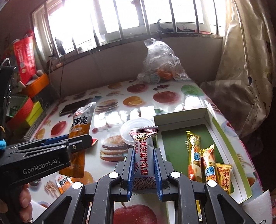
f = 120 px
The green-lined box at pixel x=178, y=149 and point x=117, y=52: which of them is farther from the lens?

Point x=117, y=52

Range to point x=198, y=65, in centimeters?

~57.9 centimeters

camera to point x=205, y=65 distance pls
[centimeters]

~56.8 centimeters

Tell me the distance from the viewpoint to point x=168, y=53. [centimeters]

~41.5 centimeters

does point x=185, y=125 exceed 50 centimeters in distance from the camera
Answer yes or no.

No

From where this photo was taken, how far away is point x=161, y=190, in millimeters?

~63 millimeters

